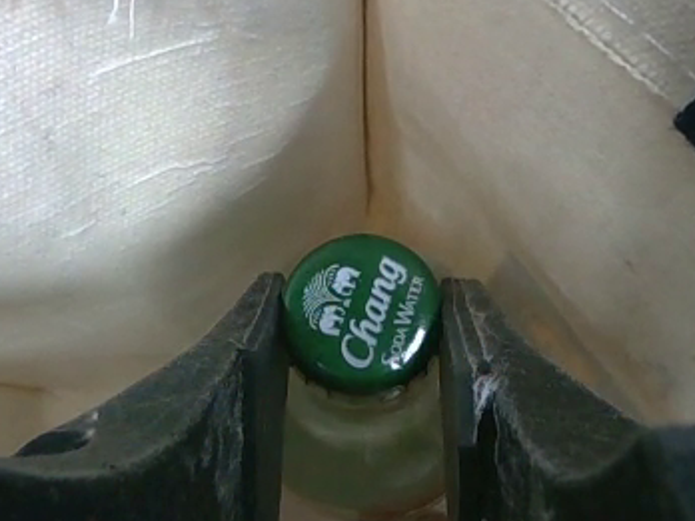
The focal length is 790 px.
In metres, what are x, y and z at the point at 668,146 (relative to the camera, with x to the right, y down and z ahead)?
(0.037, -0.013, 0.088)

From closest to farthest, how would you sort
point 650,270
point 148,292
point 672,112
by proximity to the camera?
point 672,112 < point 650,270 < point 148,292

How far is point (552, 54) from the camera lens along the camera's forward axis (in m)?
0.09

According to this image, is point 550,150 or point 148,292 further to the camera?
point 148,292

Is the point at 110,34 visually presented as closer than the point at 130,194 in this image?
Yes

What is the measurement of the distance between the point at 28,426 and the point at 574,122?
15.3cm

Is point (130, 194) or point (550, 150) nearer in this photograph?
point (550, 150)

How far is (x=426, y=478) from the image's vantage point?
13.7cm

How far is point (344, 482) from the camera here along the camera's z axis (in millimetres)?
138

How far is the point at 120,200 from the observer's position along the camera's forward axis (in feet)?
0.42

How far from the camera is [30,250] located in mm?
126

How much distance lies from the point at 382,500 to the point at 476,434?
0.06 m

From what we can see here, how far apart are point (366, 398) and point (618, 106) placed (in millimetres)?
62

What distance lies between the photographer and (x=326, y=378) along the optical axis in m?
0.12

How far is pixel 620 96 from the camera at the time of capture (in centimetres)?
8.9

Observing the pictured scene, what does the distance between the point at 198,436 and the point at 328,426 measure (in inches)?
2.31

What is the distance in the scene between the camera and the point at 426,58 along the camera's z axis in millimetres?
119

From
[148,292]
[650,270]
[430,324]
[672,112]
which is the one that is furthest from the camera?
[148,292]

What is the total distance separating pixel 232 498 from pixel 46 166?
0.06 m

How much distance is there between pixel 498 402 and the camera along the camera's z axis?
87 mm

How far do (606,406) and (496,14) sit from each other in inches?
1.95

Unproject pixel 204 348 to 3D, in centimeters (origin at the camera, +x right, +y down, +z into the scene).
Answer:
(-1.9, 1.2, 10.9)

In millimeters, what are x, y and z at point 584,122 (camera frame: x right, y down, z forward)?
(30, -17, 97)
